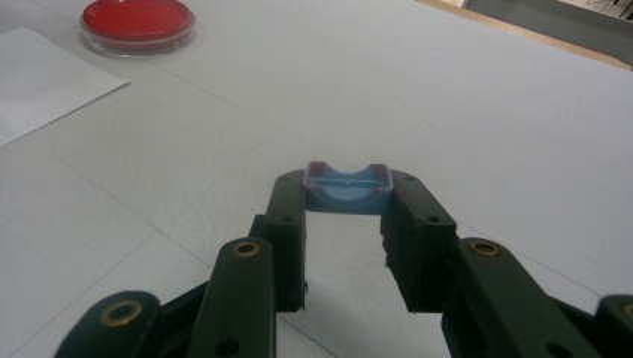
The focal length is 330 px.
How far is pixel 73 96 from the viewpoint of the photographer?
0.643 feet

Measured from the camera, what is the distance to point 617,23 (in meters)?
1.228

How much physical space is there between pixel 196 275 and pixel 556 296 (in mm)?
161

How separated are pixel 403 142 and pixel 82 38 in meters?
0.246

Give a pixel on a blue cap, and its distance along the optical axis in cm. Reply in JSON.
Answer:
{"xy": [347, 191], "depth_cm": 8.0}

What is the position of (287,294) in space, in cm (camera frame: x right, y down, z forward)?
(-0.6, 2.5, 6.9)

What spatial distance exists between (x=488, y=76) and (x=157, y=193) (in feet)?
0.913

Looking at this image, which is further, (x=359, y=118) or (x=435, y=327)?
(x=359, y=118)

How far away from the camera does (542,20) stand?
1.352 meters

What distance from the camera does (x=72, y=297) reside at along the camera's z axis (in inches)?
4.81

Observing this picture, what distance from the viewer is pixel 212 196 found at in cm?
16.2

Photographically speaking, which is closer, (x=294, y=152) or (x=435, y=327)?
(x=435, y=327)

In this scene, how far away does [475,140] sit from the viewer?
0.220m

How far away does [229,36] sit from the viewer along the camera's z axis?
0.270 m

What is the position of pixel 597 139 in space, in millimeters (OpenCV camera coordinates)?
(210, -30, 239)

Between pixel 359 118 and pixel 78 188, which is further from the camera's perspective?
pixel 359 118

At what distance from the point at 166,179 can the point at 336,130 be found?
0.104m

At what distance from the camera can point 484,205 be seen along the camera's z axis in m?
0.181
